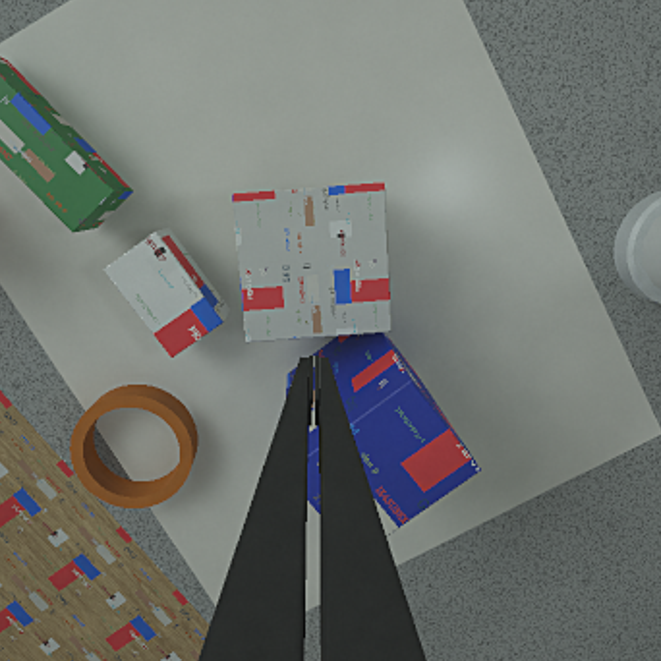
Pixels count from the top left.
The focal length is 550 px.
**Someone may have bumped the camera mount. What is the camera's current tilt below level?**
75 deg.

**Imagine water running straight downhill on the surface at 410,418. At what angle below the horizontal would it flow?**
0 deg.

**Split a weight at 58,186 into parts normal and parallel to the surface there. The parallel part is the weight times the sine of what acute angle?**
0 deg.

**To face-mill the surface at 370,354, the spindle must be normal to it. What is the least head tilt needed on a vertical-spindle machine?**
90 deg.

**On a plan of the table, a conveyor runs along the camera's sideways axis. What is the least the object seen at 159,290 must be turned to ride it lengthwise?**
56 deg.

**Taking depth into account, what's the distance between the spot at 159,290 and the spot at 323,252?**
5.1 inches.

